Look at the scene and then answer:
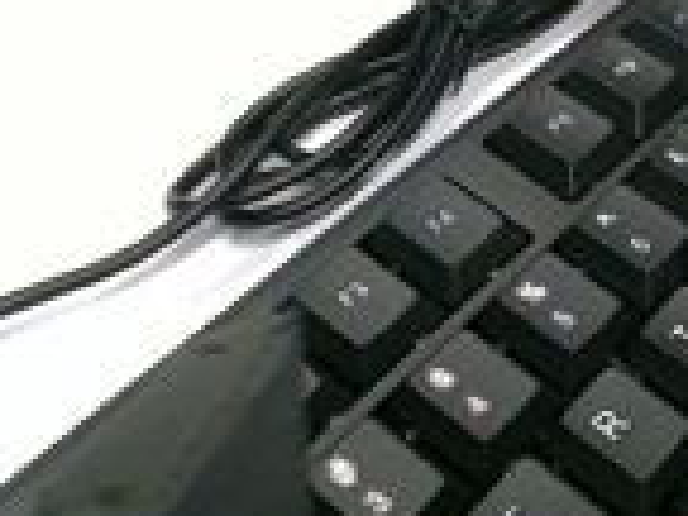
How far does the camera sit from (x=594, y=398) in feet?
0.44

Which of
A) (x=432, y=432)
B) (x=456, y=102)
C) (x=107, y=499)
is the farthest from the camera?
(x=456, y=102)

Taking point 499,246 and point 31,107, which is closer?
point 499,246

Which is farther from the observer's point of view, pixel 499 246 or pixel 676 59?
pixel 676 59

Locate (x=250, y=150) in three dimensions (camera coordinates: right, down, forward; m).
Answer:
(-0.014, -0.018, 0.181)

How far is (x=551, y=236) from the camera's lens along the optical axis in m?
0.16

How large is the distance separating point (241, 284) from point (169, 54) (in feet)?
0.20

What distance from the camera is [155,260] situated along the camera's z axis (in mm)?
183

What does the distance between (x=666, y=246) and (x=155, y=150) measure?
3.80 inches

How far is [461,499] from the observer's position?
0.429ft

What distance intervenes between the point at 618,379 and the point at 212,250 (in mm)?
77

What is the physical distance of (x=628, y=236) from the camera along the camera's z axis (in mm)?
152

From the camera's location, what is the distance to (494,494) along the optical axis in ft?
0.42

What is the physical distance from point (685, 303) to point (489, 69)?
8.3 cm

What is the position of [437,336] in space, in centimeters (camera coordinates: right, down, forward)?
(1.4, 1.1, 14.7)

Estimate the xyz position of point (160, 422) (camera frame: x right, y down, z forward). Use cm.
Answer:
(-1.3, 1.2, 7.7)

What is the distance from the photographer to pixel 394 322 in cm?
14.5

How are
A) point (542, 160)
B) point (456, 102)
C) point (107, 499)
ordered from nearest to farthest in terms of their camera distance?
point (107, 499) → point (542, 160) → point (456, 102)

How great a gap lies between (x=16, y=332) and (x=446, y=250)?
0.234 feet

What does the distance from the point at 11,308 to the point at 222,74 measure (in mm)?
67

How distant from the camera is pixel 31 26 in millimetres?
224

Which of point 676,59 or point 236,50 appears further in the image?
point 236,50

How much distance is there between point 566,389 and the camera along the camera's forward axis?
0.14m
